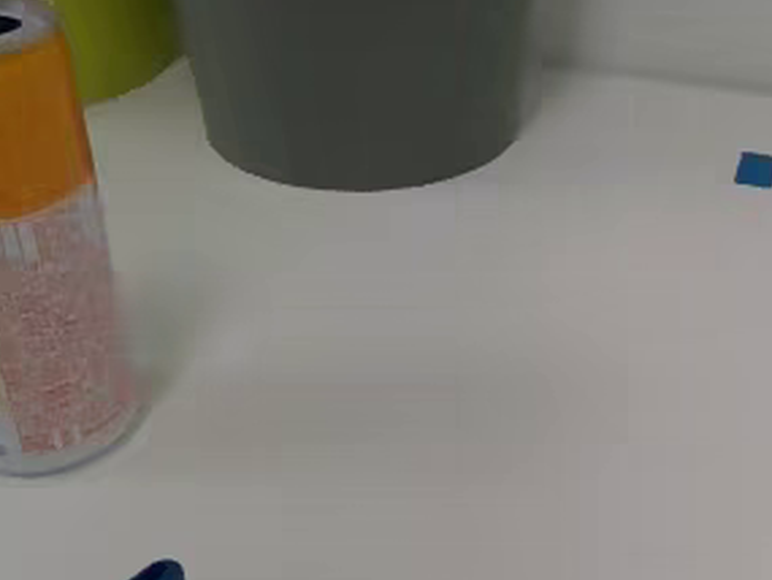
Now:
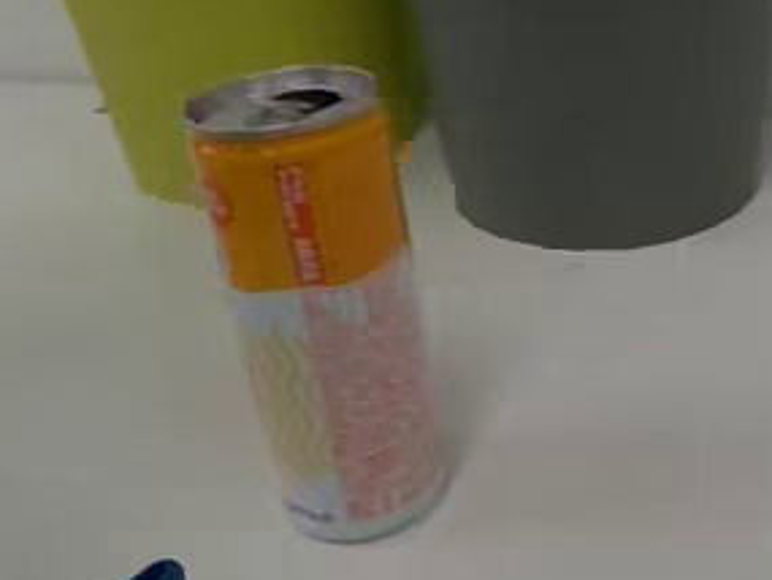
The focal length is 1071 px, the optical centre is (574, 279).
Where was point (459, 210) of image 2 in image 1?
[207, 141]
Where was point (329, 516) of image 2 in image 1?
[1, 449]
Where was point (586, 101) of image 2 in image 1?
[332, 41]
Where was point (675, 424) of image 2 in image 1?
[382, 369]
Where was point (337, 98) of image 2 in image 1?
[13, 24]
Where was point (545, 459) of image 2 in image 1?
[246, 399]
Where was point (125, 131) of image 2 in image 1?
out of view
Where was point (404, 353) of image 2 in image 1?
[85, 290]
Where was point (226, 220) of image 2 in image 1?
out of view
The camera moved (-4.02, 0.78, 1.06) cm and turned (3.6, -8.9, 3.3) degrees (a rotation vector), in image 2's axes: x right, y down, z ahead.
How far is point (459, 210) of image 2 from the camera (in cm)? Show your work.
Same point in image 1: (207, 141)
Lens distortion: small
Corrected for the turn = (207, 141) rotated by (-3.6, 8.9, -3.3) degrees = (381, 229)
Parallax in x = 381 - 459 = -78 px
Pixels from centre = 381 - 574 = -193 px
Depth = (focal length * move right - pixels from centre * move ahead) / parallax = (1071 * (-4.02) - (-193) * 1.06) / (-78) = (-4305.42 - (-204.58)) / (-78) = -4100.84 / (-78) = 52.6 cm
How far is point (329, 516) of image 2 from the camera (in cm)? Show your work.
Same point in image 1: (1, 449)
Lens distortion: too large to triangulate
Depth ≈ 30.9 cm
